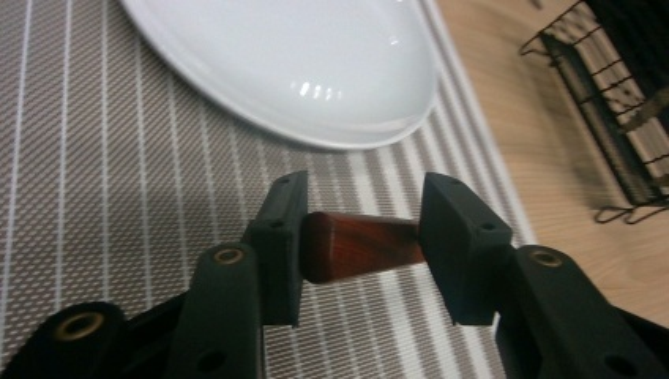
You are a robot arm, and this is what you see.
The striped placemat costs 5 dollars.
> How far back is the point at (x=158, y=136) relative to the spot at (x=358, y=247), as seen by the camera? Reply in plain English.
It's 4.9 centimeters farther away.
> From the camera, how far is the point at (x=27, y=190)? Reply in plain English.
Approximately 11.4 centimeters.
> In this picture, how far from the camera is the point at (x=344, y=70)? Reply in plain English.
That's 21.8 centimeters.
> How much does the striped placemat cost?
The striped placemat costs 5 dollars.
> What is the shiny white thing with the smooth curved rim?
A plate
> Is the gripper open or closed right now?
Partly open, closed around something
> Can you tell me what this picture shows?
A dark two-fingered gripper holds a reddish-brown wooden-looking object above a striped grey placemat, with a white plate and a black wire basket nearby.
